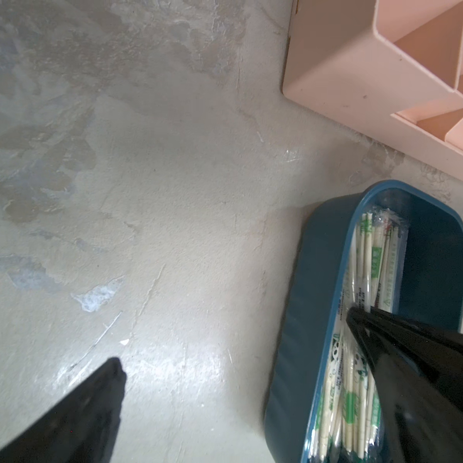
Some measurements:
### Tell me whether the peach file organizer @ (414, 71) sits left of the fingers. True or false?
False.

### in gripper frame, up/down to the peach file organizer @ (414, 71)? (Unit: cm)
9.5 centimeters up.

### tcp to the peach file organizer @ (414, 71) along the approach axis, how far
(Unit: cm)
11.5 centimeters.

